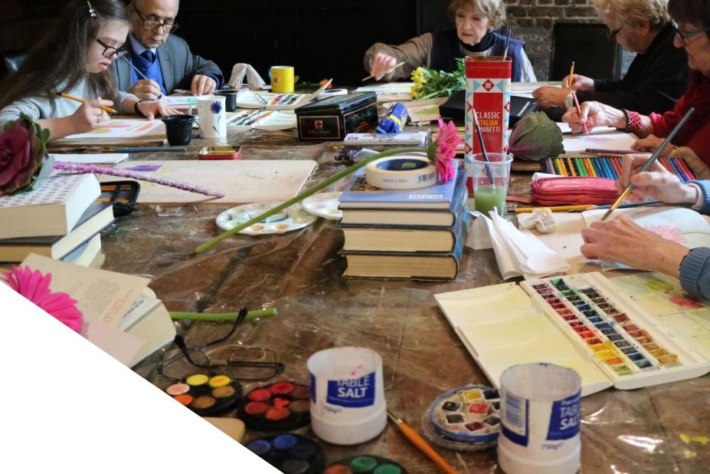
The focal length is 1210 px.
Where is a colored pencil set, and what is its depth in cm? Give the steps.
Location: (607, 166)
Opposite edges: (541, 164), (691, 169)
Apparent size = sqrt((691 - 541)**2 + (169 - 164)**2) = 150 px
Actual size ~ 25.3 cm
Distance = focal length * actual size / apparent size = 1210 * 25.3 / 150 = 204.1 cm
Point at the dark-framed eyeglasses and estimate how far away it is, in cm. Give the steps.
Location: (220, 358)
Opposite edges: (162, 358), (283, 363)
Apparent size = sqrt((283 - 162)**2 + (363 - 358)**2) = 121 px
Actual size ~ 12.5 cm
Distance = focal length * actual size / apparent size = 1210 * 12.5 / 121 = 125.0 cm
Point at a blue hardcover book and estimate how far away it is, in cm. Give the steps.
Location: (397, 196)
Opposite edges: (340, 196), (453, 195)
Apparent size = sqrt((453 - 340)**2 + (196 - 195)**2) = 113 px
Actual size ~ 13.9 cm
Distance = focal length * actual size / apparent size = 1210 * 13.9 / 113 = 148.8 cm
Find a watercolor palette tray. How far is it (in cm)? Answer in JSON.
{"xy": [598, 330], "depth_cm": 127.8}
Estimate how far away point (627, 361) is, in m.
1.21
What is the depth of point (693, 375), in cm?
120.4
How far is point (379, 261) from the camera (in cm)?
147.5
